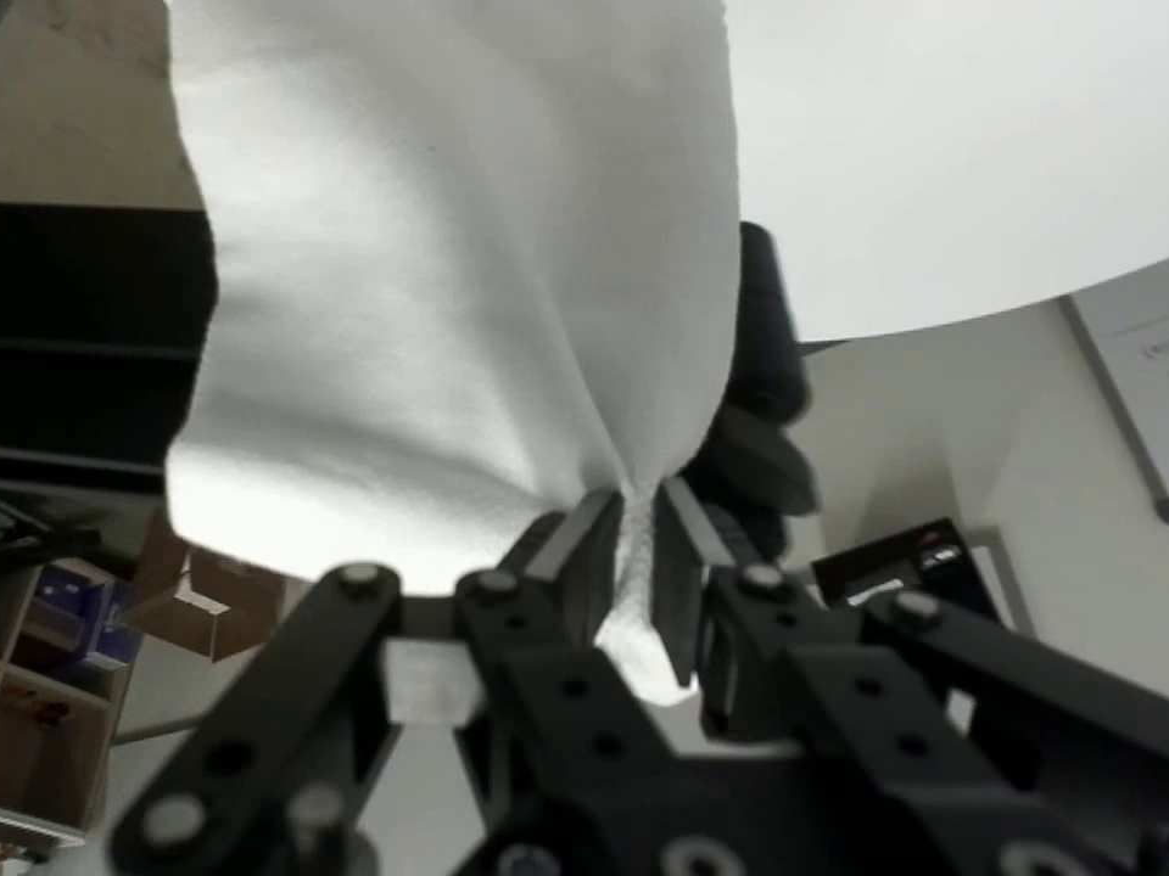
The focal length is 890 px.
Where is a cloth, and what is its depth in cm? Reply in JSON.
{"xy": [442, 245], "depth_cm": 17.2}
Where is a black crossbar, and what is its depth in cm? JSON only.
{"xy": [5, 293], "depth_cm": 22.2}
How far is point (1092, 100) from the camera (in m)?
0.58
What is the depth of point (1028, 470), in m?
1.35
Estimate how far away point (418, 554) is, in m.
0.17
